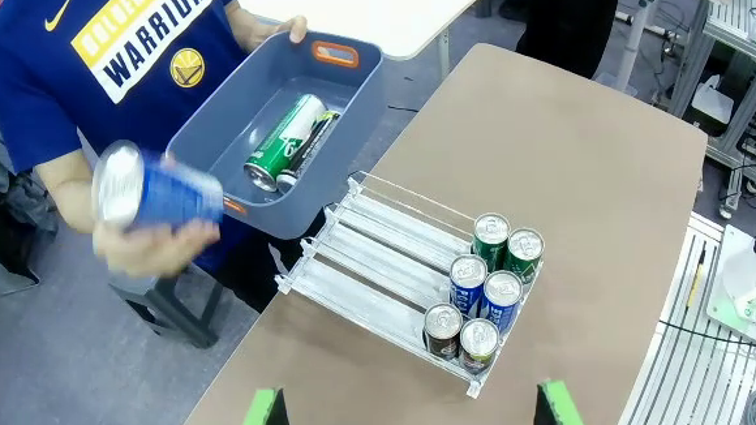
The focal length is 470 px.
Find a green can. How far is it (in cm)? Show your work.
Pixel: (524, 249)
Opposite edges: (507, 251), (540, 259)
Size in the image = sqrt((540 - 507)^2 + (259 - 251)^2) = 34 px
Physical size: about 4.7 cm
Depth = focal length * physical size / size in the image = 470 * 4.7 / 34 = 65.0 cm
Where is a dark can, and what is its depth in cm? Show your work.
Pixel: (443, 321)
Opposite edges: (425, 329), (459, 332)
Size in the image = sqrt((459 - 425)^2 + (332 - 329)^2) = 34 px
Physical size: about 4.5 cm
Depth = focal length * physical size / size in the image = 470 * 4.5 / 34 = 62.2 cm
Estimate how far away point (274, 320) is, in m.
0.766
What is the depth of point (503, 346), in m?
0.718
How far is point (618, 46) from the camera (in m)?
2.352
